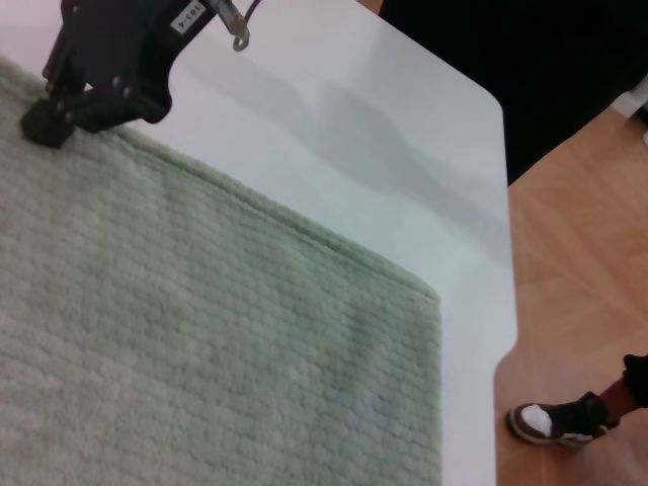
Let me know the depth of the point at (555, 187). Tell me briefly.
Its depth is about 236.9 centimetres.
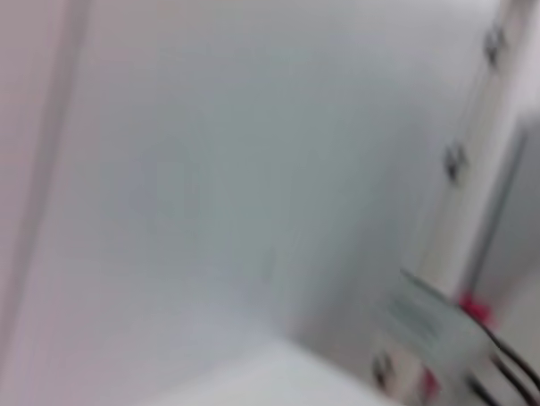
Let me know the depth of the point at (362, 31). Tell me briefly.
Its depth is about 66.8 centimetres.
